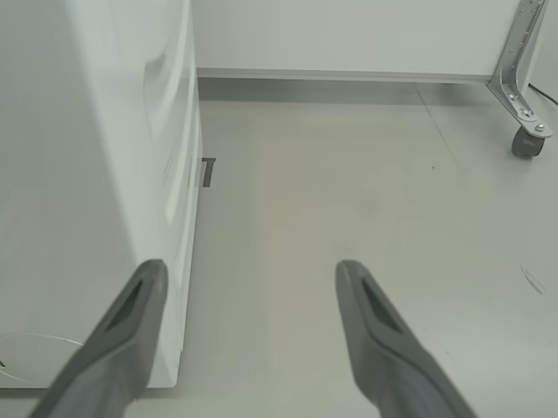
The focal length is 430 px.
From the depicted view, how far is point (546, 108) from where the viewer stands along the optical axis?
0.94 m

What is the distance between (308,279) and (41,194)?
1.212ft

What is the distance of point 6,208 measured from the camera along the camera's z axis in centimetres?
23.6

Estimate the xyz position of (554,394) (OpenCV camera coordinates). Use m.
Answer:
(0.287, 0.194, 0.446)

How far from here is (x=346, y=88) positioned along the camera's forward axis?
0.96 metres

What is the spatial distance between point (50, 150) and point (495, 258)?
1.861ft

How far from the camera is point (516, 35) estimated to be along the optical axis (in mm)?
819

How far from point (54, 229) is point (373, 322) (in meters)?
0.22

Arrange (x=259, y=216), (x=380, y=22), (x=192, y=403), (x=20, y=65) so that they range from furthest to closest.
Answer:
(x=380, y=22), (x=259, y=216), (x=192, y=403), (x=20, y=65)

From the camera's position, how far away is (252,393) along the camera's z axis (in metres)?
0.42

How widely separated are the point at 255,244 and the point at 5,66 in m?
0.42

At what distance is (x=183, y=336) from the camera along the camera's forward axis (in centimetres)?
46.3

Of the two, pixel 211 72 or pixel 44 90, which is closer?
pixel 44 90

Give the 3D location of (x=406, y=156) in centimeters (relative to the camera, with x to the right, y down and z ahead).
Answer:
(21.7, -8.8, 77.8)

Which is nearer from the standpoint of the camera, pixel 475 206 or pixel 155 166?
pixel 155 166

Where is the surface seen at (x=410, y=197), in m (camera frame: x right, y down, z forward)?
(0.200, -0.016, 0.689)

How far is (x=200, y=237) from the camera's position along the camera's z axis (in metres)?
0.59

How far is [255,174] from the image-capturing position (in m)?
0.71

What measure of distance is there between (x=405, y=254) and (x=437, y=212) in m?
0.11

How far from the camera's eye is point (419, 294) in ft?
1.77

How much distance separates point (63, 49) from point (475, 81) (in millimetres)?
841

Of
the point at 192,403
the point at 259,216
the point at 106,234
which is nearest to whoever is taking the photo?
the point at 106,234

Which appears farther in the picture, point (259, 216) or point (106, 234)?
point (259, 216)
